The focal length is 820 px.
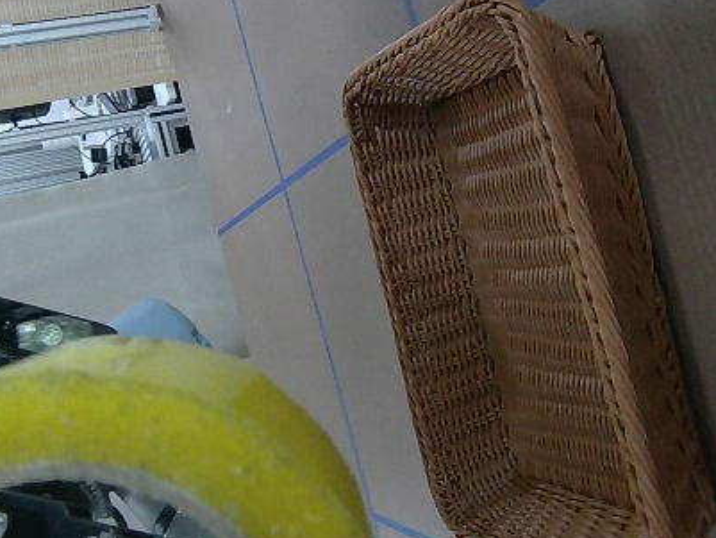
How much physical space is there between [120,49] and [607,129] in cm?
164.2

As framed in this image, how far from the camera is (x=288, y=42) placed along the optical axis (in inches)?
34.02

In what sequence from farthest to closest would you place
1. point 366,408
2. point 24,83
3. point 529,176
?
point 24,83 > point 366,408 > point 529,176

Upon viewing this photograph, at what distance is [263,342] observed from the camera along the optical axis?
1244mm

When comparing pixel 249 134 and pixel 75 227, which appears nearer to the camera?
pixel 249 134

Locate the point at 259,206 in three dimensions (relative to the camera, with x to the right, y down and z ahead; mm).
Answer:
(-132, -84, 1101)

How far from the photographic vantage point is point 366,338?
0.87 metres

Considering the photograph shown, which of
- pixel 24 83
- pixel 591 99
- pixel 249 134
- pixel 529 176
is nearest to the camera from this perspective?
pixel 591 99

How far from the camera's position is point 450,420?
0.62 m

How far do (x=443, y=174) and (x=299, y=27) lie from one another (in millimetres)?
307

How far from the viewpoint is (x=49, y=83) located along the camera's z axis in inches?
72.26

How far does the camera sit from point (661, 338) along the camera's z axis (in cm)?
45.3

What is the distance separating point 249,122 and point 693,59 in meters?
0.72

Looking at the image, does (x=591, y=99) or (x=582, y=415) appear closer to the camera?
(x=591, y=99)

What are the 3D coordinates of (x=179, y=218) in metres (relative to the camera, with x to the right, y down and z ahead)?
(-0.425, -0.118, 1.930)

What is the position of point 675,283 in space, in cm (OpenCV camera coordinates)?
(16.5, 0.7, 45.1)

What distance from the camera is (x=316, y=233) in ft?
3.02

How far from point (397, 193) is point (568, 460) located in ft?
0.70

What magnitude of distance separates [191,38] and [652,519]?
1012 mm

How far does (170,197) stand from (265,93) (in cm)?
101.9

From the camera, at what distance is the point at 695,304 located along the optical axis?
0.44 meters

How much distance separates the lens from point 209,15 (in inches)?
43.43

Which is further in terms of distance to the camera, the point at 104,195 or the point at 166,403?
the point at 104,195
